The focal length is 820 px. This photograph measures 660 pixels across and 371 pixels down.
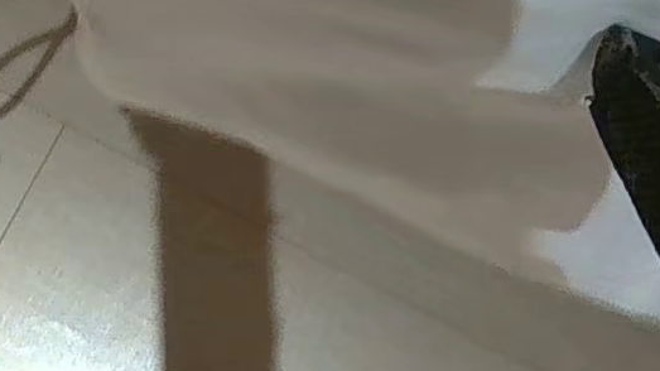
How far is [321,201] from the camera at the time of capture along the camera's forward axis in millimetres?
693

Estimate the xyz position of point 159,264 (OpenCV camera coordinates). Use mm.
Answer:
(-139, 63, 660)

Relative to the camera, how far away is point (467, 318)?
0.720 meters

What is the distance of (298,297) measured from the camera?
68.5 centimetres

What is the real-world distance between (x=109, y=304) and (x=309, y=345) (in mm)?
166

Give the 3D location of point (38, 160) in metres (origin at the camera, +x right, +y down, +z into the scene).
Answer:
(-0.236, -0.019, 0.639)

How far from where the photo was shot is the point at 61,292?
25.29 inches

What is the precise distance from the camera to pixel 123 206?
2.135 feet

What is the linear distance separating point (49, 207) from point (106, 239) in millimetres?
52

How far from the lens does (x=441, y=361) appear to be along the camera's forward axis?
0.713 metres

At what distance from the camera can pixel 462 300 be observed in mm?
719

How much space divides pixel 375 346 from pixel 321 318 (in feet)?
0.167

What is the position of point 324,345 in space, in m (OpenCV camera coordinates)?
(-0.007, 0.129, 0.690)

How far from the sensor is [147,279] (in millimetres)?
657

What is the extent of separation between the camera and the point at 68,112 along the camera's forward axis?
64.4 cm
